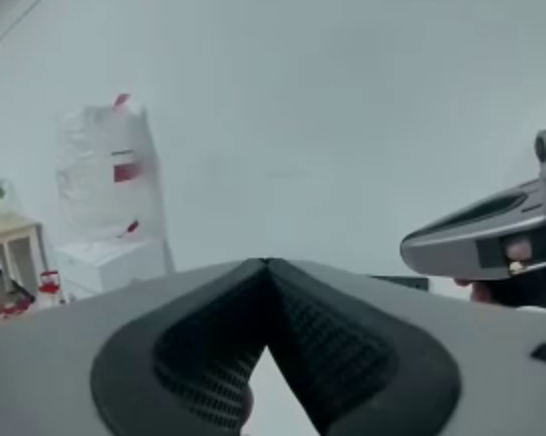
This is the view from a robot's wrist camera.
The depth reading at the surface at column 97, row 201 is 0.936 meters.
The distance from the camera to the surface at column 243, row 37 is 0.757 meters.
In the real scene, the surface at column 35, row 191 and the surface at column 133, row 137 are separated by 1.200 meters, point to point.
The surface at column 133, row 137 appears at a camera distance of 0.998 meters.
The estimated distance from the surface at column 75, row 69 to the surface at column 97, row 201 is 0.769 meters.
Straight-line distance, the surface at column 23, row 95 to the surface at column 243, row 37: 1.726 meters.
